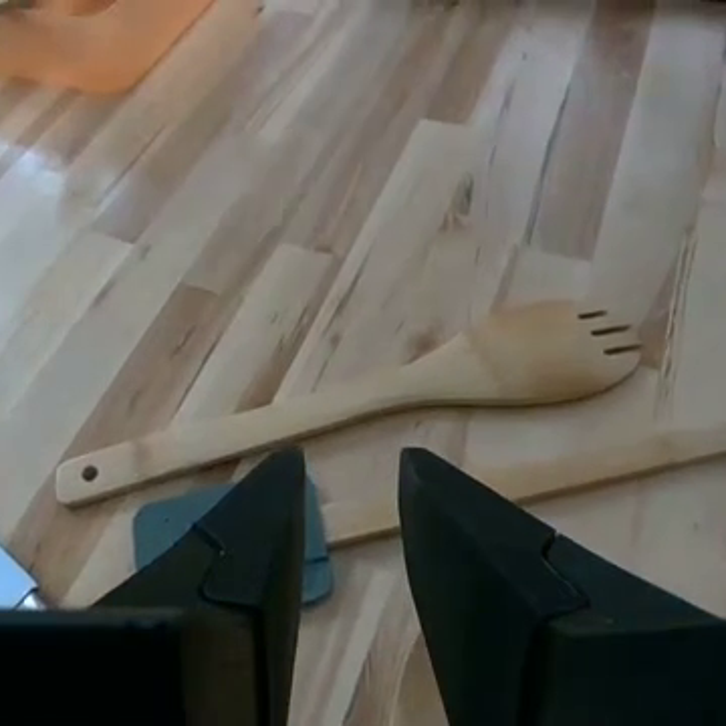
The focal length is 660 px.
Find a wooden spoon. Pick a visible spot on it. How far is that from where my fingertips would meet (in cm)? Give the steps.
Where the fingertips would meet: at (347, 483), depth: about 11.0 cm
Wooden spoon: at (549, 351), depth: about 32.8 cm
Forward = object depth - fingertip depth = 32.8 - 11.0 = 21.8 cm
Right of the fingertips: about 12.2 cm
Down from the fingertips: about -2.8 cm
Straight-line distance = sqrt(forward^2 + right^2 + down^2) = sqrt(21.8^2 + 12.2^2 + (-2.8)^2) = 25.1 cm
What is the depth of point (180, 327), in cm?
37.5
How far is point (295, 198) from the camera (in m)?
0.427
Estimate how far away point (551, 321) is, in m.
0.341
